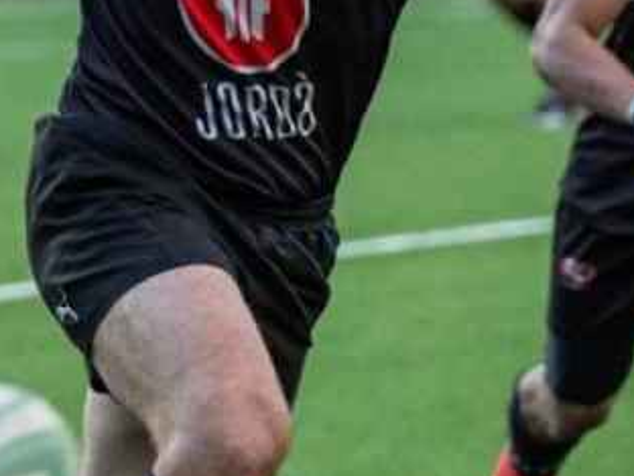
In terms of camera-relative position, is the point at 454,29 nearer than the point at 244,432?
No

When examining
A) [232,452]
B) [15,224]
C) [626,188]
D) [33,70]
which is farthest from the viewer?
[33,70]

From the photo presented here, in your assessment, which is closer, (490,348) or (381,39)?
(381,39)

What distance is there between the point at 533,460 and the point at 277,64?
3866mm

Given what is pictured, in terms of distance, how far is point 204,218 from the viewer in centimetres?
1036

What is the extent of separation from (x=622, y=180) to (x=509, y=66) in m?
23.5

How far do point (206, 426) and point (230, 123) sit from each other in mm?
1136

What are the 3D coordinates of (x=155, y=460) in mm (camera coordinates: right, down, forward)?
(-280, 385, 10092)

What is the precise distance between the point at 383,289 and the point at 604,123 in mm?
7980

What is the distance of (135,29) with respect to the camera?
417 inches

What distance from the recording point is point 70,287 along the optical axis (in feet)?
33.7

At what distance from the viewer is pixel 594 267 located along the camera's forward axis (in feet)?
45.5

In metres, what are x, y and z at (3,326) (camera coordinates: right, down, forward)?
(-1.12, 0.31, 20.72)

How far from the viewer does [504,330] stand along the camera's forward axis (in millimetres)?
20138

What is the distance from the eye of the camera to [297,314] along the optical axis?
1062 cm

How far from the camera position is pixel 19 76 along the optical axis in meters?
37.9

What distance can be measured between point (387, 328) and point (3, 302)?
79.5 inches

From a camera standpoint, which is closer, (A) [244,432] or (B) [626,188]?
(A) [244,432]

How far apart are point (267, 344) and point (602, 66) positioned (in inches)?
113

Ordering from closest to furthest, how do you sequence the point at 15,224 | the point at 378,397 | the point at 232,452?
1. the point at 232,452
2. the point at 378,397
3. the point at 15,224

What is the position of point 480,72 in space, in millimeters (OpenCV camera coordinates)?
(1031, -1044, 36736)

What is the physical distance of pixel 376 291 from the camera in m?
21.8

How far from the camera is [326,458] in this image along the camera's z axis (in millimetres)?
16620
